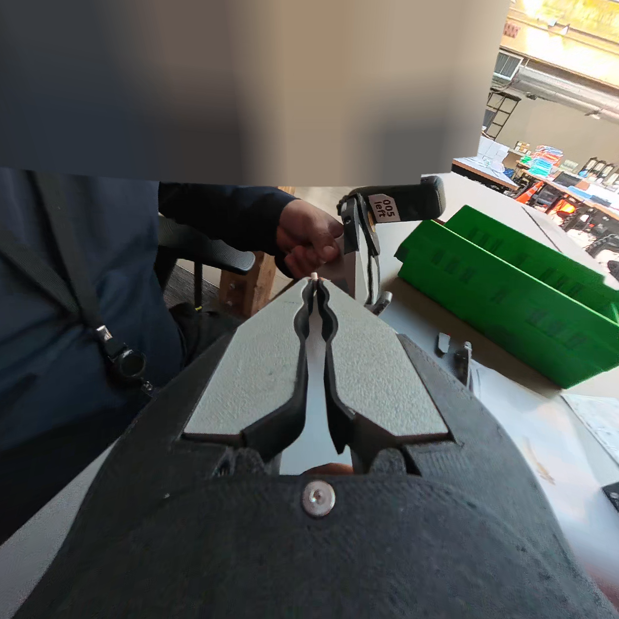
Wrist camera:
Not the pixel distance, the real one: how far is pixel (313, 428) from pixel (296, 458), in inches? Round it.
They're about 1 in apart.
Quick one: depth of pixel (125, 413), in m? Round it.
Its depth is about 0.28 m.
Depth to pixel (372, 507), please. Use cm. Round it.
5 cm, roughly.
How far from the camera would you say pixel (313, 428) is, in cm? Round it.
It's roughly 22 cm from the lens.
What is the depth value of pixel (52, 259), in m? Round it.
That's 0.21 m.
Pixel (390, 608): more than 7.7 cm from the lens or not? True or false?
False.
